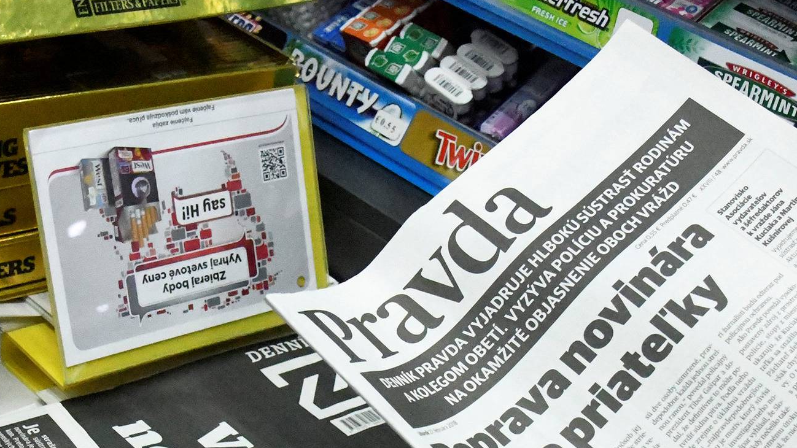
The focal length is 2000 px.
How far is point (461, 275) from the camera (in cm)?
100.6
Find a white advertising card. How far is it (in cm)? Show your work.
Pixel: (171, 220)
Endpoints: (50, 277), (302, 157)
Span in pixels = sqrt((302 - 50)^2 + (277 - 157)^2) = 279 px
Physical span: about 17.8 cm
Depth = focal length * physical span / span in pixels = 2000 * 17.8 / 279 = 127.6 cm
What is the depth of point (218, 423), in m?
1.25
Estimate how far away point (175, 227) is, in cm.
127.7
